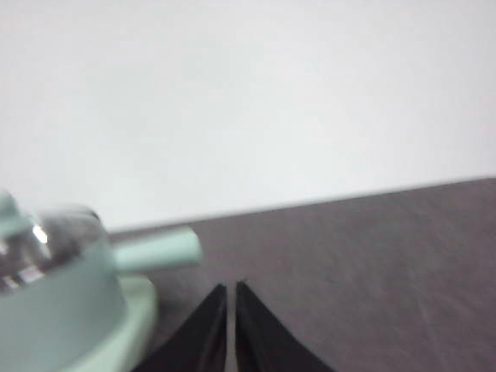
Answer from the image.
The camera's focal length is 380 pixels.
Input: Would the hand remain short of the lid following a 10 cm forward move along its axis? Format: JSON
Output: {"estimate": true}
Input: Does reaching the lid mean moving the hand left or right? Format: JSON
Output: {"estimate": "left"}
